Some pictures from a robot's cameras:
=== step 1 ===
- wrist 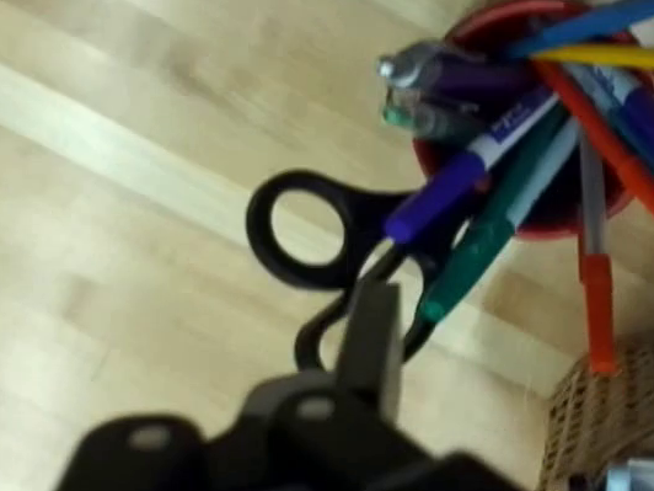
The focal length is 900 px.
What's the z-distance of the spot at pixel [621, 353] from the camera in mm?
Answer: 410
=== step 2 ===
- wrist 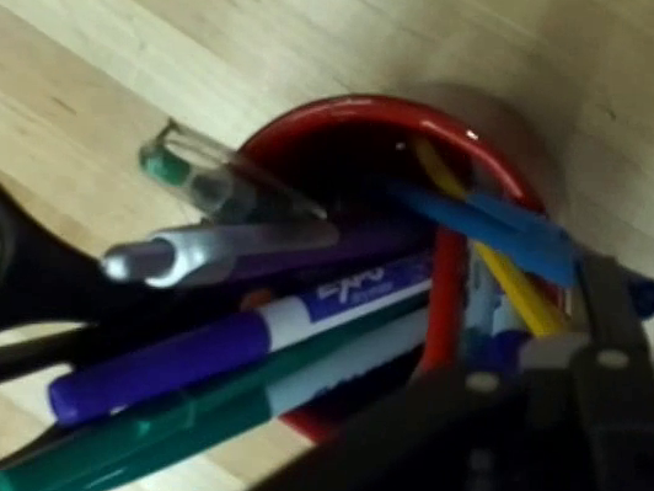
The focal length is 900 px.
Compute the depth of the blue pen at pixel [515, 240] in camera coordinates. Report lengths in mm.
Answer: 198
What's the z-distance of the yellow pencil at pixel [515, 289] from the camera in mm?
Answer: 198
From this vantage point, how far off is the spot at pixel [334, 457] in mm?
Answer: 105
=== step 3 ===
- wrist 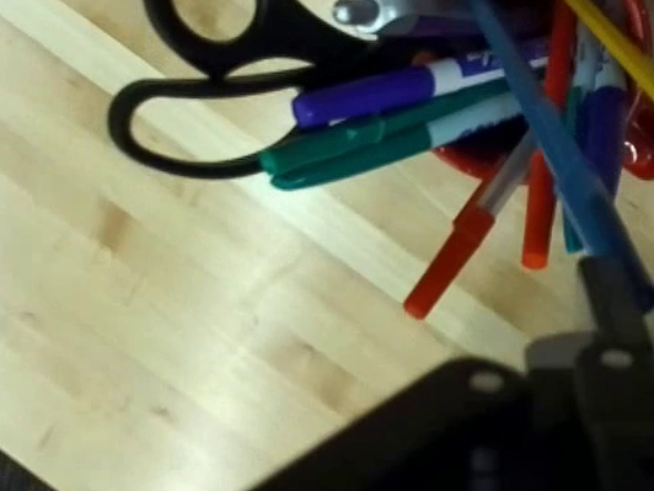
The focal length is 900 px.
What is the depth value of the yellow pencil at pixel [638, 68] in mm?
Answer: 254
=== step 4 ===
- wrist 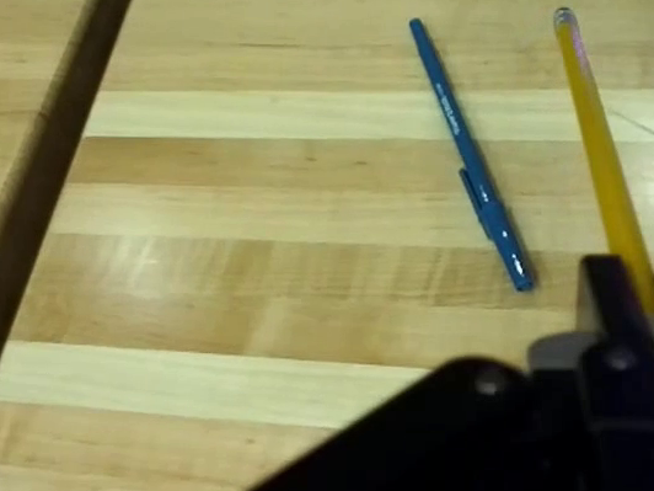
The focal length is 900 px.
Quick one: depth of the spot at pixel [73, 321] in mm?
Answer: 426
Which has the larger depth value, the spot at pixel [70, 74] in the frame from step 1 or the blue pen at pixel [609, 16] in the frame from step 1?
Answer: spot at pixel [70, 74] in the frame from step 1
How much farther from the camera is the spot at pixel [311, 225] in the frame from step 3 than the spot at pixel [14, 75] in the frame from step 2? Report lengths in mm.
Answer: 111
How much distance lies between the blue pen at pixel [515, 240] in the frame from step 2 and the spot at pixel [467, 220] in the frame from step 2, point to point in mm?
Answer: 15
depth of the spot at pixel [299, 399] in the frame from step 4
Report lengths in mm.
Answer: 373
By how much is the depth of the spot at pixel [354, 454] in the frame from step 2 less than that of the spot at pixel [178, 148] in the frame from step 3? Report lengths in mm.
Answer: 346
